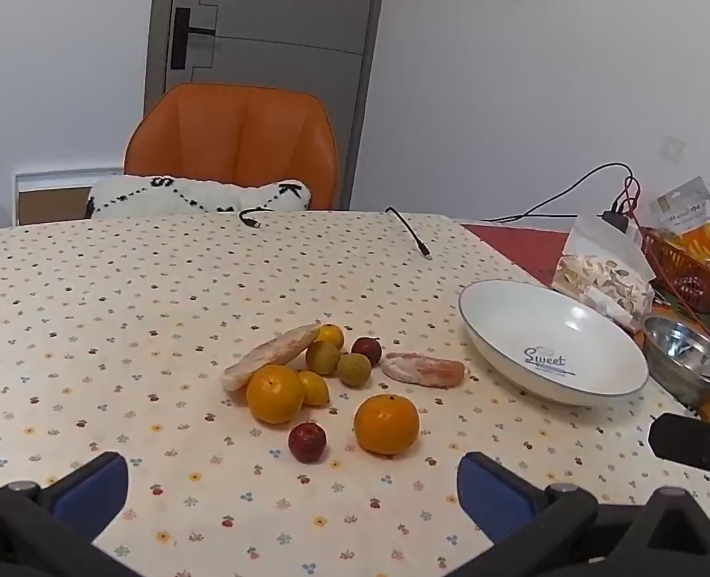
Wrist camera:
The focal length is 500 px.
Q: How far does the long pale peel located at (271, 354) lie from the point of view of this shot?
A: roughly 353 millimeters
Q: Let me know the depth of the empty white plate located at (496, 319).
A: roughly 508 millimeters
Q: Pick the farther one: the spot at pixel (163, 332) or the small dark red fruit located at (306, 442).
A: the spot at pixel (163, 332)
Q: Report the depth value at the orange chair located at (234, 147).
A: roughly 1095 millimeters
